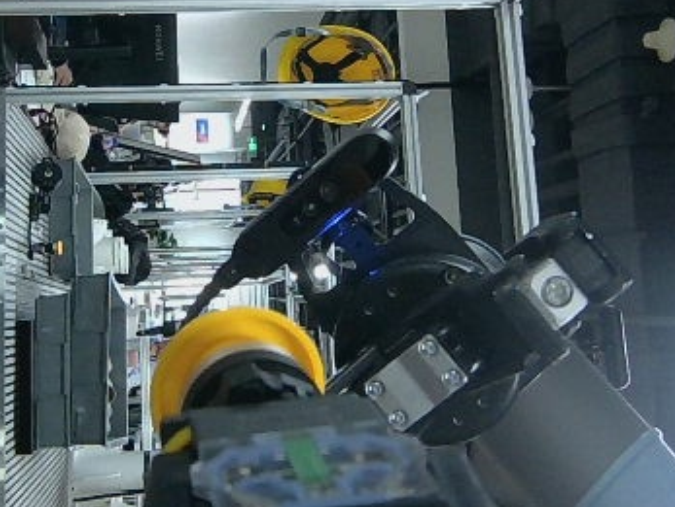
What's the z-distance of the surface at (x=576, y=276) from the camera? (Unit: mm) 281
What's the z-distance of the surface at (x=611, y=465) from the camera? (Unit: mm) 448
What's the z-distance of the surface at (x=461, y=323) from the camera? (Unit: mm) 294
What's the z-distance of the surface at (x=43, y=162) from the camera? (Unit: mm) 2335
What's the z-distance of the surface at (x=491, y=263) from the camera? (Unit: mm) 396
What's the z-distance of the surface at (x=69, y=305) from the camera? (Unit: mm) 2071
